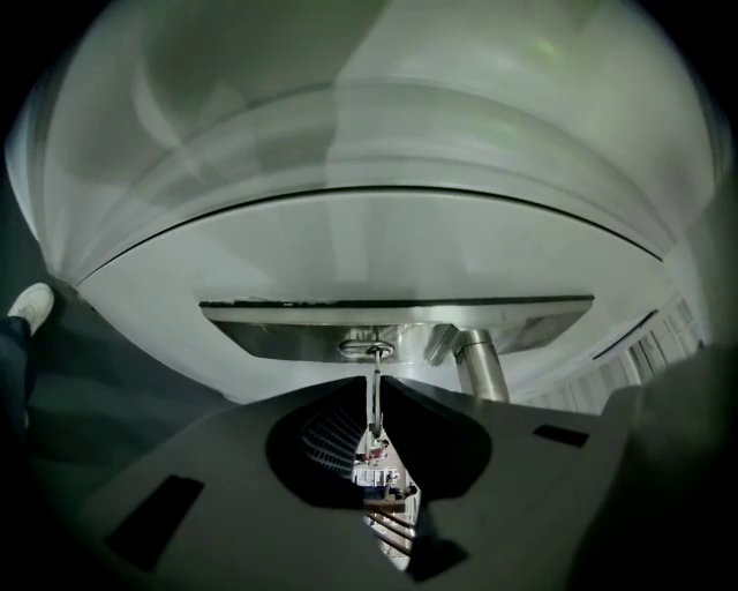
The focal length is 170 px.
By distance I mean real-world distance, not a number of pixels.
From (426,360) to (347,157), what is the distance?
0.14 m

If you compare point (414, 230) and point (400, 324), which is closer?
point (414, 230)

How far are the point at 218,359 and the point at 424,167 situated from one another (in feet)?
1.06

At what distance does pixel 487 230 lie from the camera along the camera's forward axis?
0.06 m

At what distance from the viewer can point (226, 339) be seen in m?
0.15

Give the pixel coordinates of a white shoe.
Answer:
(31,308)

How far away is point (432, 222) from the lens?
6.2 cm

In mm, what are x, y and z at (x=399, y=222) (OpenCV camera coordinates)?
(11, -27, 62)

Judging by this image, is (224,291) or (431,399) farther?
(224,291)

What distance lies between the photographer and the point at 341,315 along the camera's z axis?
0.10 metres

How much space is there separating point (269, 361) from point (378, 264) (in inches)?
7.62

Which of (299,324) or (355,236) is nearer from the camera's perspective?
(355,236)

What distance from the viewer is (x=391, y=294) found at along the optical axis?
9.3cm

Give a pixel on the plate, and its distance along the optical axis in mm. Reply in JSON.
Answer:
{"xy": [266, 324], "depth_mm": 97}

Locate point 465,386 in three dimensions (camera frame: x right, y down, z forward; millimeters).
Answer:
(62, 61, 99)

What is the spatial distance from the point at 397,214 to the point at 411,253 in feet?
0.06

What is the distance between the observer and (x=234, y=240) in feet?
0.22

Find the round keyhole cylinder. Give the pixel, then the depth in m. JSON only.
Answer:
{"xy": [367, 345], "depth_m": 0.121}

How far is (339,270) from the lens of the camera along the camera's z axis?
0.08 m

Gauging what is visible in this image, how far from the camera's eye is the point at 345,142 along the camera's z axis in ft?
0.13
